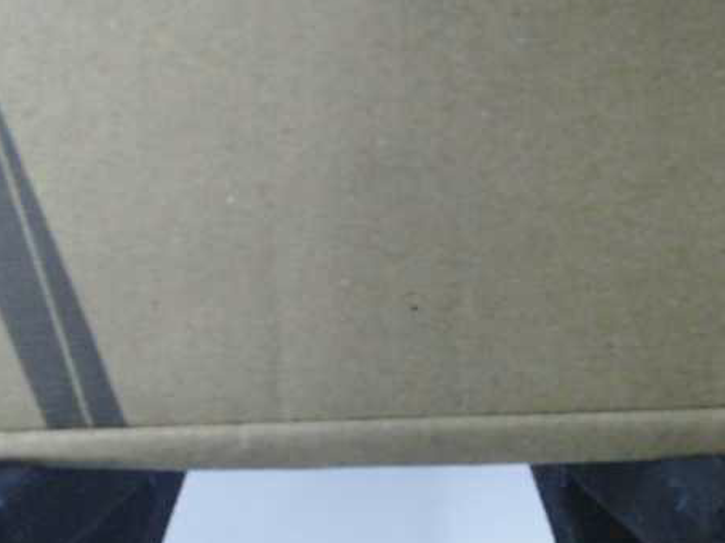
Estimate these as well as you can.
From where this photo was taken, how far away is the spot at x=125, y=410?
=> The depth is 98 millimetres.
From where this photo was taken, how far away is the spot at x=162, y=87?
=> The depth is 87 millimetres.
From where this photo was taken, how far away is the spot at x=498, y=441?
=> The depth is 97 millimetres.
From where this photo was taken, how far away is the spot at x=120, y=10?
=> The depth is 85 millimetres.
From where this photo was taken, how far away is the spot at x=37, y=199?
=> The depth is 91 millimetres.
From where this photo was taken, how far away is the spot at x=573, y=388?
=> The depth is 97 millimetres.
